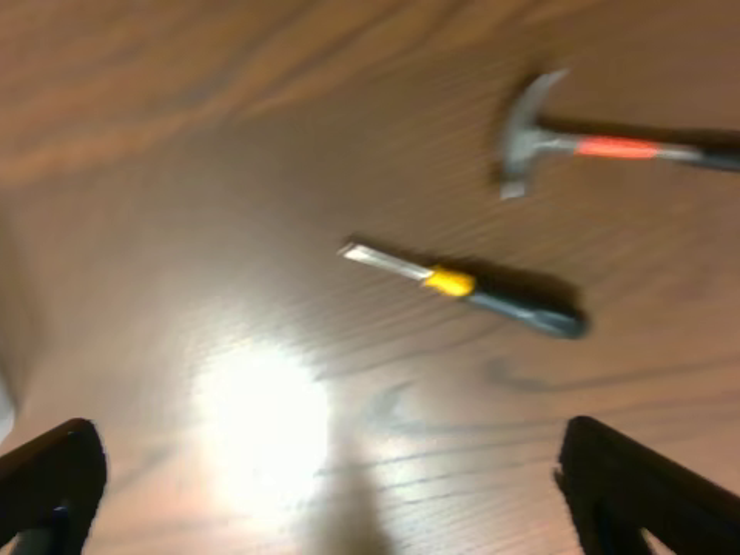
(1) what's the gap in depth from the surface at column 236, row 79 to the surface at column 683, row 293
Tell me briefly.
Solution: Roughly 6.0 centimetres farther from the camera.
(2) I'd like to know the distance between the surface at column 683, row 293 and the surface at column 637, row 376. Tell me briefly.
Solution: approx 5.8 centimetres
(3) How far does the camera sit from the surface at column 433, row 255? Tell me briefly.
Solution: Looks like 29.6 centimetres.
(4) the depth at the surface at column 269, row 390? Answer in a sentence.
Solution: It's 31.2 centimetres away.
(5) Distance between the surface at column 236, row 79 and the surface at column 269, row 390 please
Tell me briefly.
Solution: Around 18.5 centimetres.
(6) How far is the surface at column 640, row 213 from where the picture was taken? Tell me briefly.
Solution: 30.1 centimetres or so.
